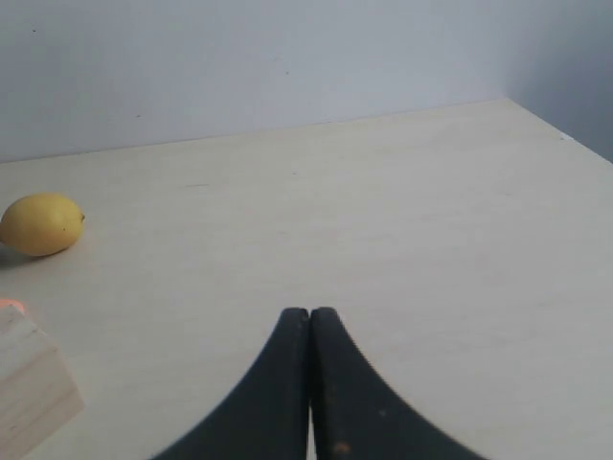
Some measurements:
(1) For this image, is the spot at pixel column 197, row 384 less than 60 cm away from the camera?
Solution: Yep
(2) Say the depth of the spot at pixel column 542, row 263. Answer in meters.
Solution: 0.397 m
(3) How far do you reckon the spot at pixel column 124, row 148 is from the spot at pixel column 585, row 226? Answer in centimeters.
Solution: 56.5 cm
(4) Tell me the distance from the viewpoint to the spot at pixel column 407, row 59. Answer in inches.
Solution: 25.4 in
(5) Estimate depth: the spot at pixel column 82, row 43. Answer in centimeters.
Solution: 58.5 cm
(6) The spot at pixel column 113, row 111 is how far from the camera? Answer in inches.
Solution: 25.0 in
